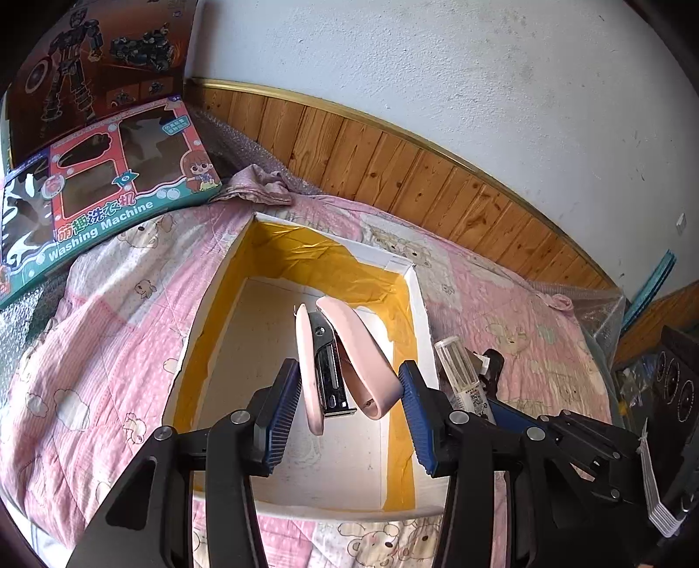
[request] Find the depth of the white cardboard box located at 418,306. (in mm)
[reply] That's 313 mm.
[request] what depth is the pink stapler located at 345,358 at
(in mm)
[reply] I'd say 115 mm.
[request] What's the depth of the spot at 549,369 in this frame? (in mm)
[reply] 526 mm from the camera.
[request] Which has the lower depth value, the spot at 397,431 or the glue pen located at 459,371?
[reply] The glue pen located at 459,371 is nearer the lens.
[request] Which one is less deep in the scene, the spot at 327,440 or the spot at 366,74?
[reply] That would be the spot at 327,440.
